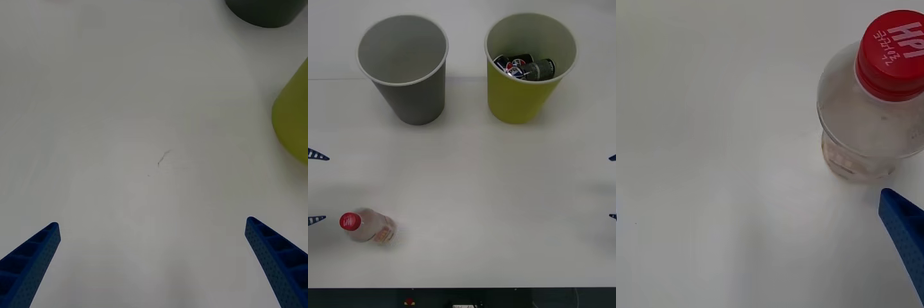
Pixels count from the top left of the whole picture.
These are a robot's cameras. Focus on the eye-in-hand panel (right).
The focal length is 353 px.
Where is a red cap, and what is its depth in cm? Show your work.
Location: (902, 54)
Opposite edges: (877, 98), (920, 13)
Size in the image = sqrt((920 - 877)^2 + (98 - 13)^2) = 95 px
Actual size: about 3.6 cm
Depth = focal length * actual size / size in the image = 353 * 3.6 / 95 = 13.4 cm
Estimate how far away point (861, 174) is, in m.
0.269
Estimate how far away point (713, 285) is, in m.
0.319
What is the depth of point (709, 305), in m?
0.315
